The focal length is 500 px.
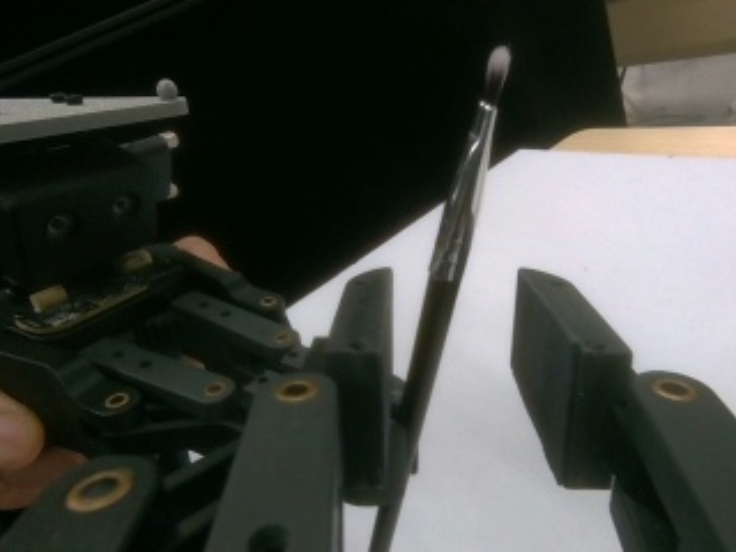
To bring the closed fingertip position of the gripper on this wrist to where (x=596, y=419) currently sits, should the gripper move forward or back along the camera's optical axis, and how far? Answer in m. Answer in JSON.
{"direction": "back", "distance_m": 0.039}

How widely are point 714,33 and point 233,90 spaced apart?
1449 mm

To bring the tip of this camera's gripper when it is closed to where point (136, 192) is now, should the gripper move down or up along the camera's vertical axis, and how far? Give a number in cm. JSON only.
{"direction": "up", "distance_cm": 3.2}

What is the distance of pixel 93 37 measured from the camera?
2.285ft

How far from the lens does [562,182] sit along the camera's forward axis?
46.7 centimetres

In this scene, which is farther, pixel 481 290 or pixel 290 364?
pixel 481 290

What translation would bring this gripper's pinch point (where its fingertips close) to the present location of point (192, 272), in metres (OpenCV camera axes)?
(-0.078, -0.008, 0.066)

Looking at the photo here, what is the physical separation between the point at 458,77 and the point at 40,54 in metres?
0.723

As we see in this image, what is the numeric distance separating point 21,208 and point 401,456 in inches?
4.43

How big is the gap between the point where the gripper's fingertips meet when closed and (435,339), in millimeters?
26

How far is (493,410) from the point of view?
0.277 meters

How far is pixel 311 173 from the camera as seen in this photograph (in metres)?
0.882

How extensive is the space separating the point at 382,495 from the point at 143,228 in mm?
118

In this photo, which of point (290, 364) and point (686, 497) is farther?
point (290, 364)

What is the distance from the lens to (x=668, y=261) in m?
0.310

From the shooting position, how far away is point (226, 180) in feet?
2.666

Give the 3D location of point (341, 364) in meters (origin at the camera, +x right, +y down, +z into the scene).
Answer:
(-0.004, 0.013, 0.075)

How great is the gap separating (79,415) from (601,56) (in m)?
1.369

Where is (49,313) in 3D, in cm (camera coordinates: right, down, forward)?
(-8.9, 1.1, 14.8)

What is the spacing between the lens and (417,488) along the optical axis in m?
0.258

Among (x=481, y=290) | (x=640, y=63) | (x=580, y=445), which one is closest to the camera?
(x=580, y=445)

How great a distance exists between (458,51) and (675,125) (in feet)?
4.325

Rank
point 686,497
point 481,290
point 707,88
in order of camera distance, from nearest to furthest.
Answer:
point 686,497, point 481,290, point 707,88

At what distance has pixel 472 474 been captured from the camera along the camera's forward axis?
0.249 m

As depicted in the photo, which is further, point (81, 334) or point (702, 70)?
point (702, 70)

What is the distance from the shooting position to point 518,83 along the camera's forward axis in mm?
1180

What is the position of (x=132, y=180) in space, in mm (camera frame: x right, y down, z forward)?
(-71, -29, 157)
